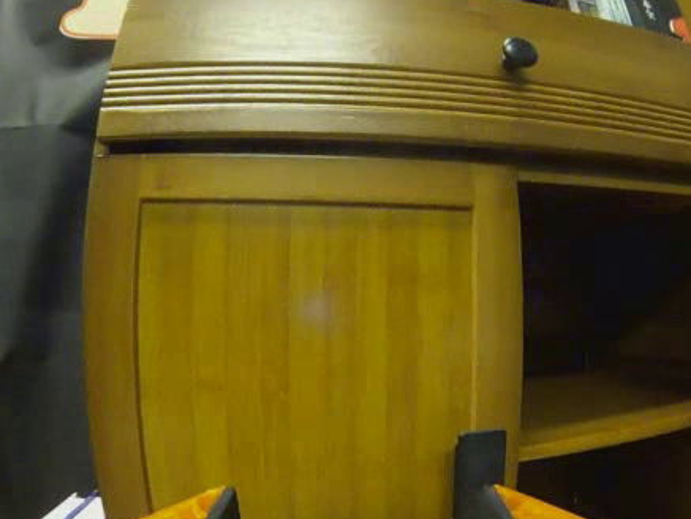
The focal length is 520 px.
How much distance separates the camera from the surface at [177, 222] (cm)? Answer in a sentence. The surface at [177, 222] appears at a camera distance of 27.9cm.
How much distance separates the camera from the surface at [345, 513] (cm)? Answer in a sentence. From the lens, the surface at [345, 513] is about 27.5cm away.
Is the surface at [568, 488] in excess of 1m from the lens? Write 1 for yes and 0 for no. 0
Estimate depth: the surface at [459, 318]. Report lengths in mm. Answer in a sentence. The estimated depth of the surface at [459, 318] from the camera is 295mm.
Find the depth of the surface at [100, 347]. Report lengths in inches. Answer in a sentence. The distance from the camera to the surface at [100, 347] is 10.3in.
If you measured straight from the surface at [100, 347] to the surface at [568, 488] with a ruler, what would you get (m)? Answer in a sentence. Going straight from the surface at [100, 347] to the surface at [568, 488] covers 0.723m.
